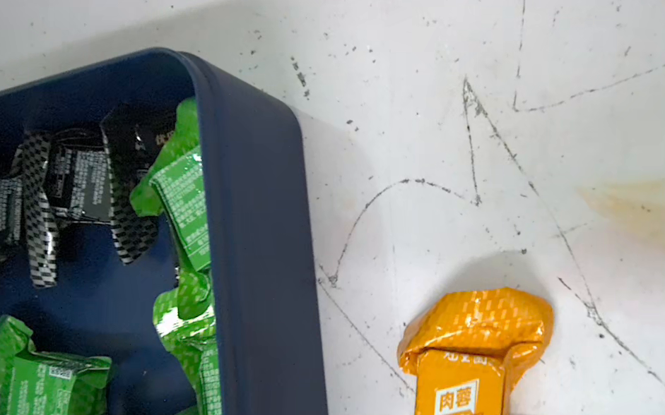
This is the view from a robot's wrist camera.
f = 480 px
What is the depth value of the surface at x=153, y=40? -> 27.4 cm
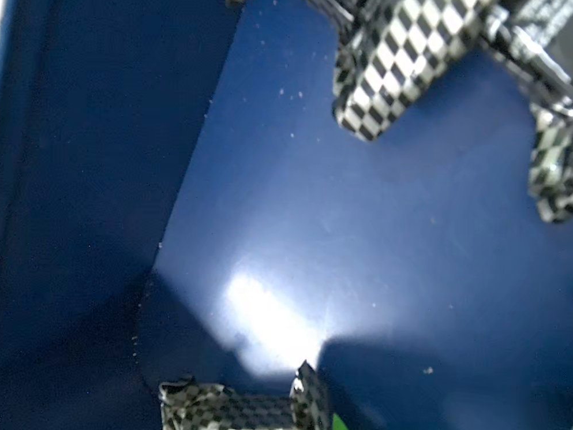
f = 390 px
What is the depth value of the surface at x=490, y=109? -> 8.7 cm
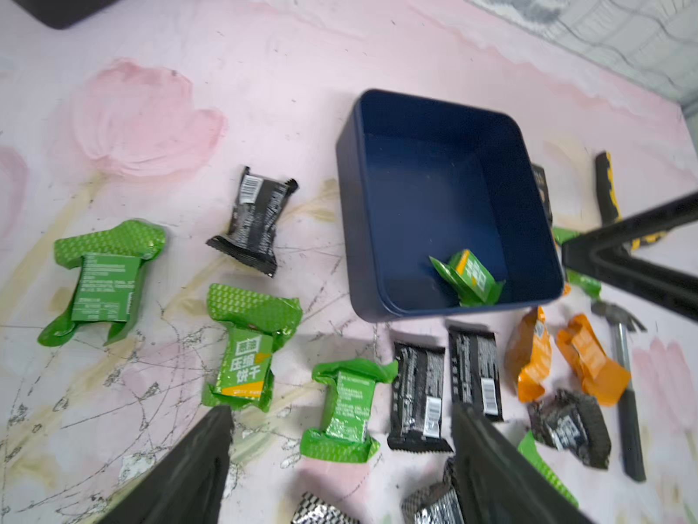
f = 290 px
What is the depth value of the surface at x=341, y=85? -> 32.0 cm
